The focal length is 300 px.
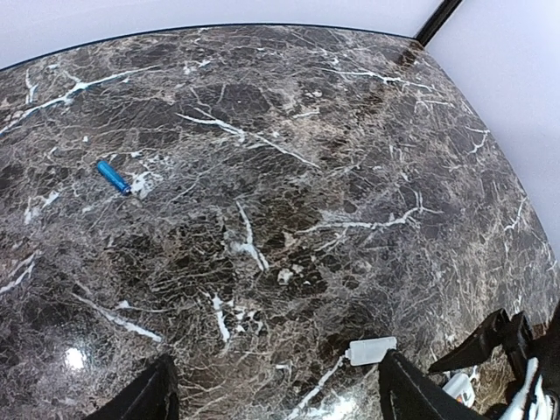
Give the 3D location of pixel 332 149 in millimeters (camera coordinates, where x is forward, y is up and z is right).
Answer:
(354, 75, 73)

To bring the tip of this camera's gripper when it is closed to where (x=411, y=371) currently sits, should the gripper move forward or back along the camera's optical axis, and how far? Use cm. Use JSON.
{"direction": "back", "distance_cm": 2.0}

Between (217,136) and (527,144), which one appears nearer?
(217,136)

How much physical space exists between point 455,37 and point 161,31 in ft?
2.356

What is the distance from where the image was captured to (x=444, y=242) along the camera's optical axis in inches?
13.87

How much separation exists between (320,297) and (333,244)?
5.7cm

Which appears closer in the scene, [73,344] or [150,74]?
[73,344]

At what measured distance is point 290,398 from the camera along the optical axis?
0.736 feet

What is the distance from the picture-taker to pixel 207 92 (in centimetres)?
33.4

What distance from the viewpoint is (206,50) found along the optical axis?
0.367 metres

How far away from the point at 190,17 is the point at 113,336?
0.438 metres

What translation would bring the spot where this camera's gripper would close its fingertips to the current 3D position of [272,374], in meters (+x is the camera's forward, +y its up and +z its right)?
(0.137, -0.084, -0.002)

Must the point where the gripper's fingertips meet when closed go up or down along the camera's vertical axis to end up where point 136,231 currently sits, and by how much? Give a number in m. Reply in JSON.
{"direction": "up", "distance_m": 0.036}

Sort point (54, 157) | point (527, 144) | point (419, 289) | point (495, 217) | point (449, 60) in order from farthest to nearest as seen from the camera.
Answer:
point (449, 60) > point (527, 144) > point (495, 217) > point (419, 289) > point (54, 157)

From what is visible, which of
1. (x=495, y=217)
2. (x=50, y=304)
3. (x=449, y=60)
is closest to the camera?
(x=50, y=304)

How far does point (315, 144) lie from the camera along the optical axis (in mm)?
349

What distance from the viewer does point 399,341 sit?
10.85 inches

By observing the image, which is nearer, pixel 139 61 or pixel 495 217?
pixel 139 61

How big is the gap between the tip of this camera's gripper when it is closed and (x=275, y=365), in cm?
16.1

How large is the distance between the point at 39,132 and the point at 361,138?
39.3 centimetres

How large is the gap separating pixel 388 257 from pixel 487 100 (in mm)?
601

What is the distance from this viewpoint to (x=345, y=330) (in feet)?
0.869

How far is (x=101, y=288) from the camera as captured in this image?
217 millimetres

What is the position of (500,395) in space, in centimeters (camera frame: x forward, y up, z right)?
(28.0, -25.8, 32.0)

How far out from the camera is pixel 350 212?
323mm

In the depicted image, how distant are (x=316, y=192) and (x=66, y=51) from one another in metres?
0.382

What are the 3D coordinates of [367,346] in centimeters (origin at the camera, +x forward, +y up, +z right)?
(26.2, -13.2, 9.3)
